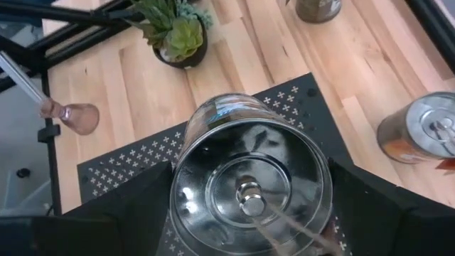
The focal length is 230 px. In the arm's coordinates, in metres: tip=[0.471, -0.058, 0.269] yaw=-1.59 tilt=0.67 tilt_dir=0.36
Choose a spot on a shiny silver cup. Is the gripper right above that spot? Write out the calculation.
Shiny silver cup: at (248, 177)
Where the gripper would land: (247, 168)
Gap right in the image ≈ 0.002 m
Gap up in the image ≈ -0.004 m
Image right, in the arm's axes = (cos(yaw), sin(yaw)) = (cos(-1.59), sin(-1.59)) = (-0.019, -1.000)
Image up, in the arm's axes = (-sin(yaw), cos(yaw)) = (1.000, -0.019)
Move = gap right · image right + gap up · image up = 0.002 · (-0.019, -1.000) + (-0.004) · (1.000, -0.019) = (-0.004, -0.002) m
Goal = tip + move = (0.471, -0.058) + (-0.004, -0.002) = (0.467, -0.060) m
Length of the move = √((-0.004)² + (-0.002)²) = 0.004 m
Lined up (within 0.02 m)? 0.004 < 0.02, so yes
